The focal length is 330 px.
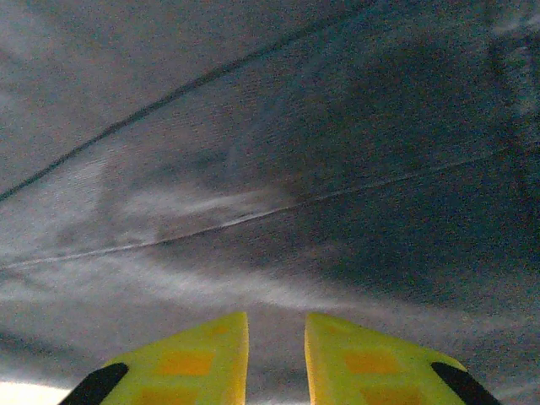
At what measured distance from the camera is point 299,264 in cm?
11.7

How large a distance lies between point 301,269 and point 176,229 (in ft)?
0.170

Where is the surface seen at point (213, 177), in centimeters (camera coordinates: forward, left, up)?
(11.6, 2.0, 1.0)

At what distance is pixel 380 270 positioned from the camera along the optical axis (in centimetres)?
10.7

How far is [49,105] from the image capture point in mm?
129

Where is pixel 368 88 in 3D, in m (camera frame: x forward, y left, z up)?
(0.086, -0.025, 0.031)

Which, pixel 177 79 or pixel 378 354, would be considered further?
pixel 177 79

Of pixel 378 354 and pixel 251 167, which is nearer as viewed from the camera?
pixel 378 354

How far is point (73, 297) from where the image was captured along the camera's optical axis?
180 mm

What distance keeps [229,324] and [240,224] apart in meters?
0.045

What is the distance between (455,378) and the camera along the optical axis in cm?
5.8

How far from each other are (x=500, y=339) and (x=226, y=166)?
0.103 m

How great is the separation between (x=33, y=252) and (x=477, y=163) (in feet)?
0.678

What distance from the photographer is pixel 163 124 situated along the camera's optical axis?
114mm

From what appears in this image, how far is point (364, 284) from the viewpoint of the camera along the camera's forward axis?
111 mm

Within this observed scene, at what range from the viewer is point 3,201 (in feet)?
0.547

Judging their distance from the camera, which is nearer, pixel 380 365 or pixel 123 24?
pixel 380 365

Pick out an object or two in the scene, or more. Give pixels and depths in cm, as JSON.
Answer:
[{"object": "dark t-shirt", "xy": [278, 194], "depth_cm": 10.9}]
